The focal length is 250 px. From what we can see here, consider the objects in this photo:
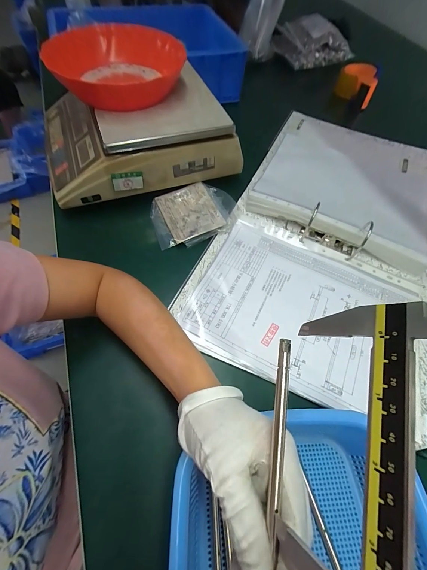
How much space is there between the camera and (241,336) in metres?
0.334

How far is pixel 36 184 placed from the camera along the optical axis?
1.184 metres

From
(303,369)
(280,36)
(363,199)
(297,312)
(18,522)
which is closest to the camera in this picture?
(18,522)

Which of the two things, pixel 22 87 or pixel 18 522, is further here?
pixel 22 87

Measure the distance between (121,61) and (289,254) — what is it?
423 millimetres

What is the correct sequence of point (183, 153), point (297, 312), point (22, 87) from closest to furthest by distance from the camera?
point (297, 312) → point (183, 153) → point (22, 87)

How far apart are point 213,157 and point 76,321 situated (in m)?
0.331

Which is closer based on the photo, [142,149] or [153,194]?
[142,149]

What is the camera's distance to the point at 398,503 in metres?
0.090

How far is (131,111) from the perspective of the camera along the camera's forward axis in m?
0.383

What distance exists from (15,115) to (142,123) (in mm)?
1250

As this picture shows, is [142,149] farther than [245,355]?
Yes

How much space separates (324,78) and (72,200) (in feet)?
2.565

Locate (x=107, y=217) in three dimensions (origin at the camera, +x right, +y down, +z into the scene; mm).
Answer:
(-186, -118, 442)

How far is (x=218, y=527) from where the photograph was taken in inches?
9.50

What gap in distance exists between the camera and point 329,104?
0.693 m

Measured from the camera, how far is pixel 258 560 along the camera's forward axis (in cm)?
12.7

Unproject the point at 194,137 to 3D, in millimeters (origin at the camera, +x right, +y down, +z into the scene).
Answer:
(-29, -223, 383)

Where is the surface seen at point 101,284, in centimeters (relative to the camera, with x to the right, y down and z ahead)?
(-12.5, 0.0, 28.0)

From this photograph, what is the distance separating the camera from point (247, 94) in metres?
0.674

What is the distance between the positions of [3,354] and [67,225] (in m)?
0.285

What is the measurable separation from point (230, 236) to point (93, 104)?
277 millimetres

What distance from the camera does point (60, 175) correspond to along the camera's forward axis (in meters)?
0.393
